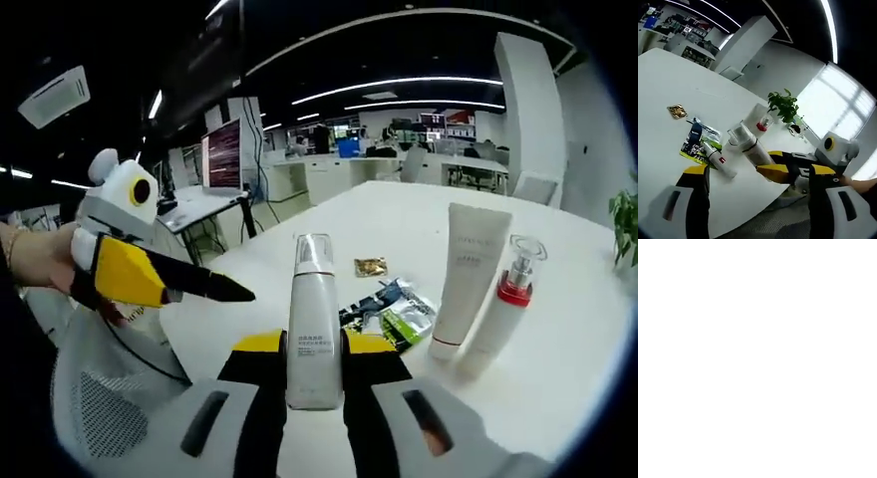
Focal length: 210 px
> What's the camera depth reading for the spot at (x=185, y=108)? Tell me briefly.
52.6 centimetres or so.
> How far from the camera would you say the small gold packet at (x=371, y=266) is? Tell me briefly.
41.7 centimetres.
> I'd like the distance from the camera to the slim white pump bottle at (x=314, y=333). Answer in a sentence.
I'd estimate 10.1 centimetres.
> In this picture, how far from the camera is the white tube at (x=464, y=282)? Tell me briefly.
Approximately 15.8 centimetres.
> Who is nearer to the camera, the spot at (x=471, y=151) or the spot at (x=185, y=115)? Tell me briefly.
Going with the spot at (x=185, y=115).
> In this photo, does the spot at (x=434, y=86) lie less than 160 centimetres from the point the shot was taken from? Yes or no?
no
